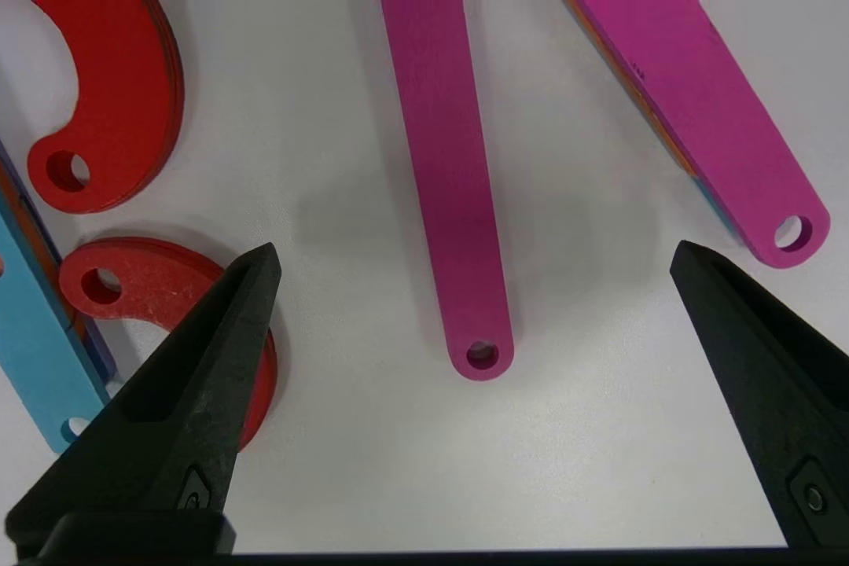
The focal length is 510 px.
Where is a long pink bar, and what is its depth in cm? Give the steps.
Location: (450, 229)
Edges: (418, 192), (489, 180)
Apparent span = √((489 - 418)² + (192 - 180)²) = 72 px
Real span ≈ 1.8 cm
Distance = focal length × real span / apparent span = 510 × 1.8 / 72 = 12.8 cm
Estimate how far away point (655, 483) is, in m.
0.167
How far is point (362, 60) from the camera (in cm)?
12.2
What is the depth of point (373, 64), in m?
0.122
